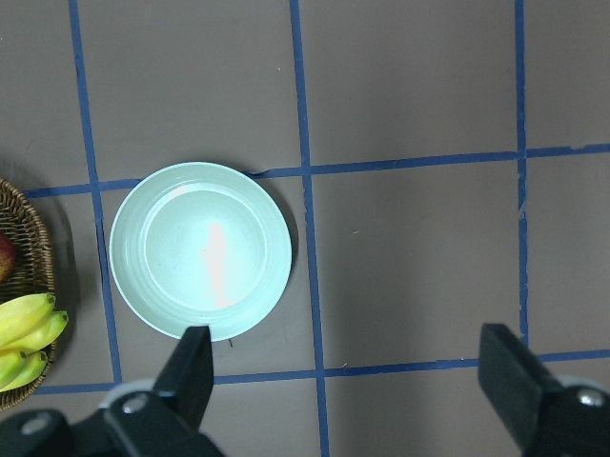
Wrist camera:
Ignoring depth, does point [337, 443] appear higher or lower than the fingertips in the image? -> lower
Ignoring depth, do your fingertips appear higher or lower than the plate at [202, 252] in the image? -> lower
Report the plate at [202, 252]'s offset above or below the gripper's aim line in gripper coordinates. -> 0.060 metres down
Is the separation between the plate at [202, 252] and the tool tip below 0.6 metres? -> yes
